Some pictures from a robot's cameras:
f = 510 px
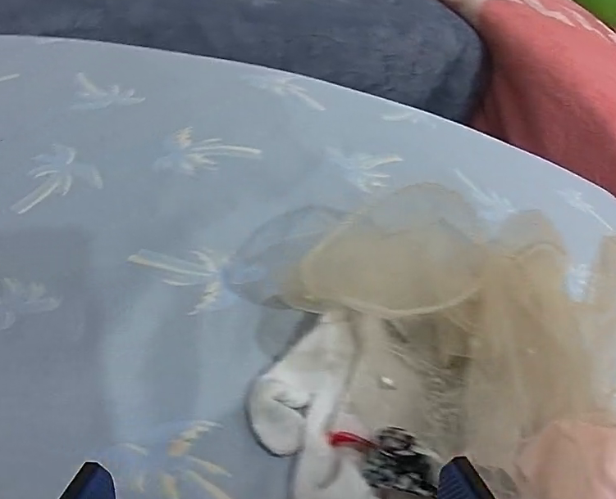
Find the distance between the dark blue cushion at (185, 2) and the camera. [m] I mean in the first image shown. That's 0.424 metres.
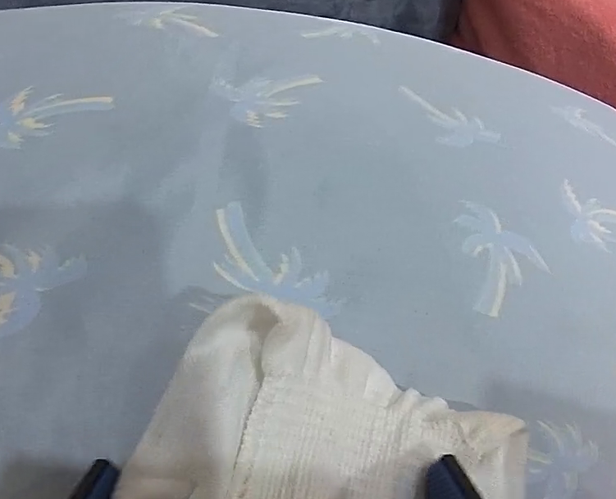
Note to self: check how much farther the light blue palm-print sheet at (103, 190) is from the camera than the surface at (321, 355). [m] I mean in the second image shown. Roughly 0.043 metres farther from the camera.
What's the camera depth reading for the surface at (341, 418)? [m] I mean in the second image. 0.111 metres, roughly.
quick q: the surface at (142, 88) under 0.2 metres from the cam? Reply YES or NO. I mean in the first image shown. NO
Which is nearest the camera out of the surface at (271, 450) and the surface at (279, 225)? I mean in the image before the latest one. The surface at (271, 450) sits closer.
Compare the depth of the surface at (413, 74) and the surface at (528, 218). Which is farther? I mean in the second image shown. The surface at (413, 74) is deeper.
